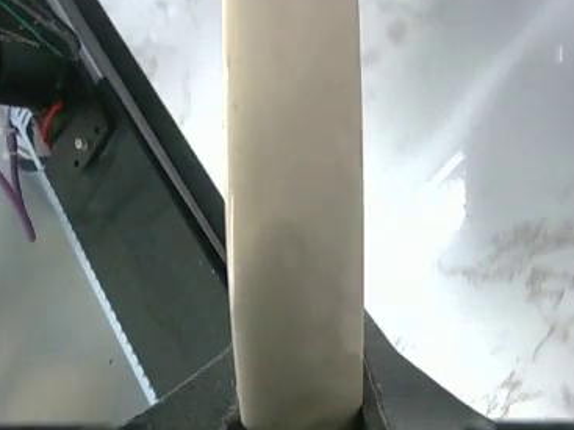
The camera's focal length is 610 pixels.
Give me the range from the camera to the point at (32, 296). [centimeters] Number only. 60.1
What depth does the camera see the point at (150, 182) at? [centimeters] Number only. 49.0
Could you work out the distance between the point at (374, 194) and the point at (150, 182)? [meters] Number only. 0.204
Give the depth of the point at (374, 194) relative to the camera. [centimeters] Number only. 36.2
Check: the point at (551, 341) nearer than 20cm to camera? nope
